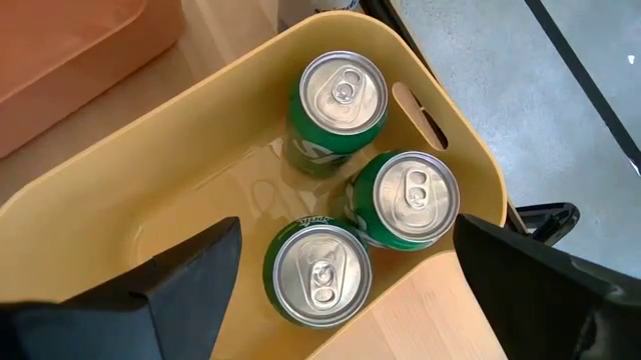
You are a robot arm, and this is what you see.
How far in front of the tool tip does the yellow bin at (90, 215) sit along the gripper's pointing direction, ignoring sideways offset (metres)?
0.103 m
Is the yellow bin at (90, 215) on the left or right of the gripper as seen in the photo?
left
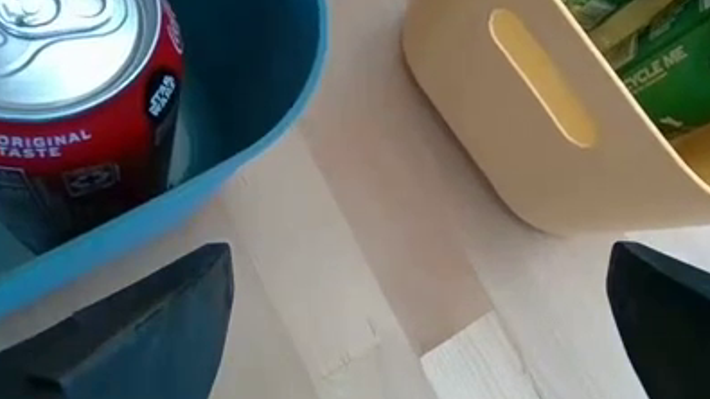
How far in front of the tool tip does the yellow bin at (559, 103) sit along the gripper's pointing direction, ignoring sideways offset (metres)?
0.130 m
Is the yellow bin at (559, 103) on the left or right of the gripper as seen in the photo?
right
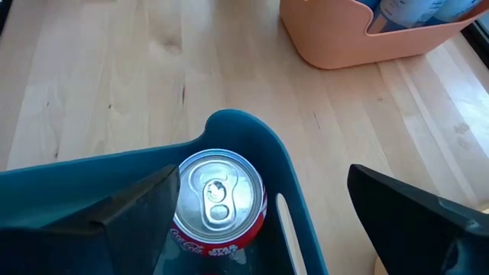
How far in front of the tool tip does the red Coca-Cola can at (219, 200) sit along the gripper's pointing direction, ignoring sideways offset (metres)?
0.023 m
Is the red Coca-Cola can at (219, 200) on the left or right of the gripper as seen in the photo?
left
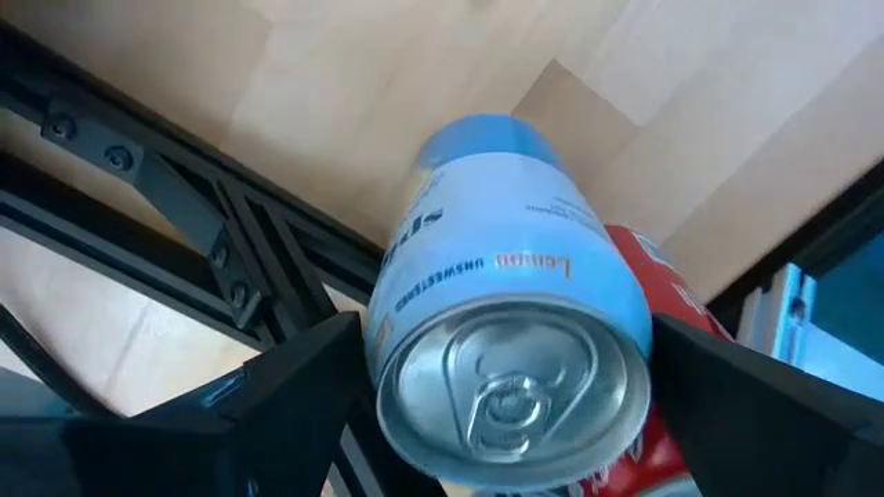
How far in front of the tool tip does the red can at (662, 296) sit along the gripper's pointing direction, ignoring sideways offset (metres)?
0.032 m
Is the red can at (662, 296) on the left or right of the gripper as seen in the photo?
right
